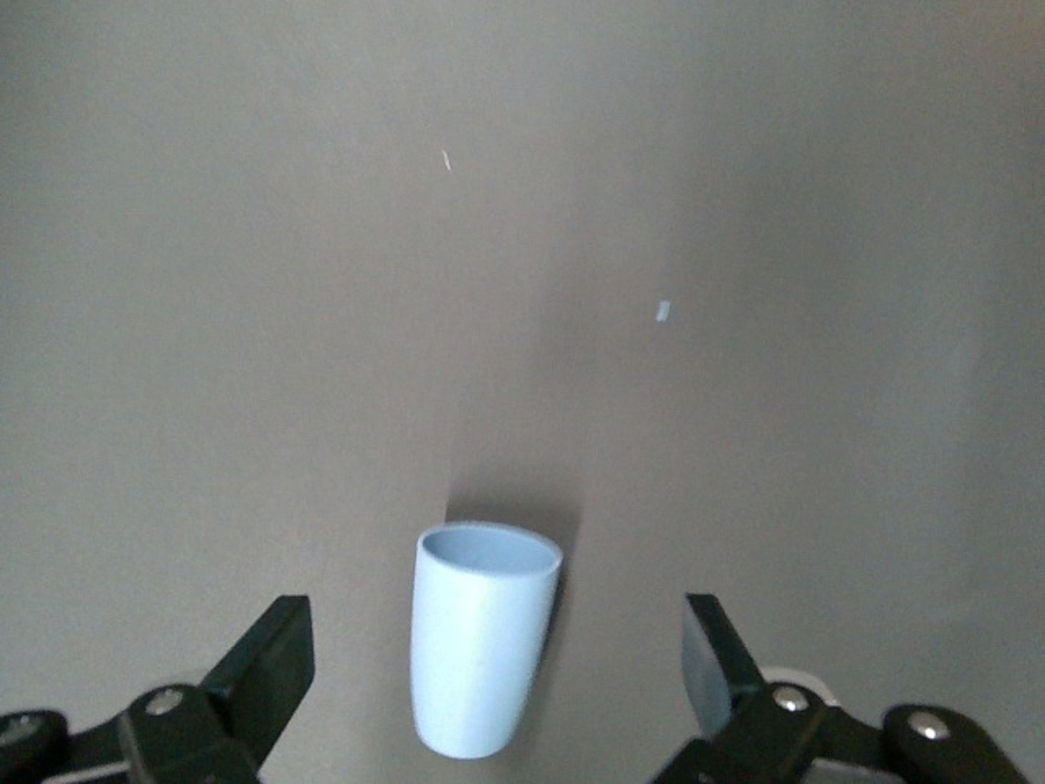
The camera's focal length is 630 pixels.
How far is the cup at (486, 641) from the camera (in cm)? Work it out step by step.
Real span: about 7.4 cm
Edge pixels: (410, 633), (545, 648)
Apparent span = sqrt((545 - 410)^2 + (648 - 633)^2) = 136 px
Distance from the camera = focal length * real span / apparent span = 630 * 7.4 / 136 = 34.3 cm
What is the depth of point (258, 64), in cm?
37.5
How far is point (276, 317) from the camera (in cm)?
37.3
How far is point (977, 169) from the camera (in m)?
0.399
